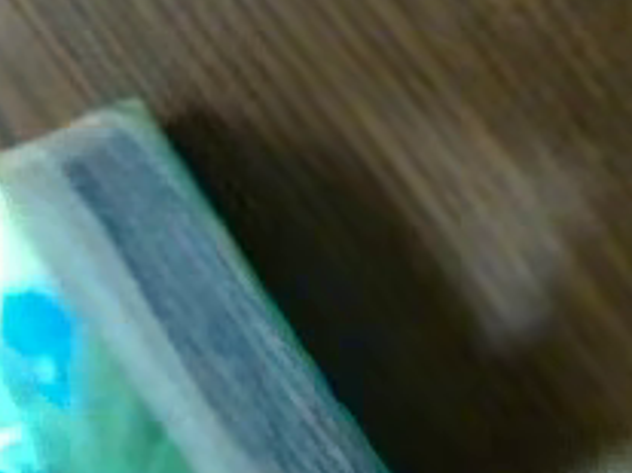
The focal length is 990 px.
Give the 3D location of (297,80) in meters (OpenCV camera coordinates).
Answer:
(-0.002, -0.015, 0.096)

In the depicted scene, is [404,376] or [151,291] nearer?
[151,291]

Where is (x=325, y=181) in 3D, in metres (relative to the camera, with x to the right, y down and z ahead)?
(0.001, -0.006, 0.099)

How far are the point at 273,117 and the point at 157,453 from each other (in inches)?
1.40

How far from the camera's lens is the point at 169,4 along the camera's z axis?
0.097m

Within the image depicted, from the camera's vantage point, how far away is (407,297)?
3.96 inches

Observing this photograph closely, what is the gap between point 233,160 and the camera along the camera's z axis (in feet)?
0.330

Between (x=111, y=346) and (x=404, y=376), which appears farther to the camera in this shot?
(x=404, y=376)

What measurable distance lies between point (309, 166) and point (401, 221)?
11 mm

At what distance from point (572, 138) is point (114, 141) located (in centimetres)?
4.1

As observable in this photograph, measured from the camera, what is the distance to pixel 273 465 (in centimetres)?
8.5

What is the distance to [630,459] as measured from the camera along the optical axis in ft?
0.328

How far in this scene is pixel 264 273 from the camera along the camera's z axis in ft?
0.341

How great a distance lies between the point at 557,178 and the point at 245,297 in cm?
3.1

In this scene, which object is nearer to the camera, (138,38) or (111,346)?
(111,346)

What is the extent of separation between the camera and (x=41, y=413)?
81 mm

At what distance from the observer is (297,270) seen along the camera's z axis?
4.05 inches

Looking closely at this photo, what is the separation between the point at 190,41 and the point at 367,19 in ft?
0.060

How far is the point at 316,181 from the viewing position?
9.9 centimetres

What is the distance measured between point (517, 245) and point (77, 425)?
4.4cm

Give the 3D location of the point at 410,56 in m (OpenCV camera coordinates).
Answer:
(0.009, -0.017, 0.092)
